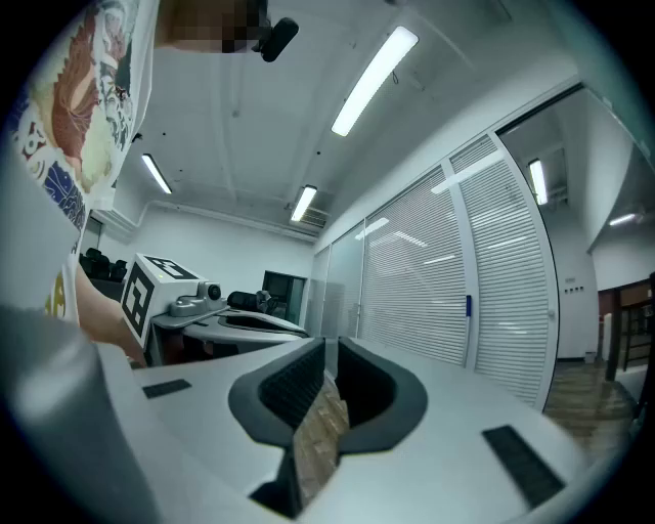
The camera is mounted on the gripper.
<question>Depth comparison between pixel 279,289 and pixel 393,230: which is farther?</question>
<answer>That's pixel 279,289.</answer>
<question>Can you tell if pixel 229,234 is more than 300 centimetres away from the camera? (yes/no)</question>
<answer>Yes</answer>
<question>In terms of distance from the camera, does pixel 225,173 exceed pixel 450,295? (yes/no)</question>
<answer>Yes</answer>
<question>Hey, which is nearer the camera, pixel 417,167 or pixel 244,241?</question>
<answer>Pixel 417,167 is closest.</answer>
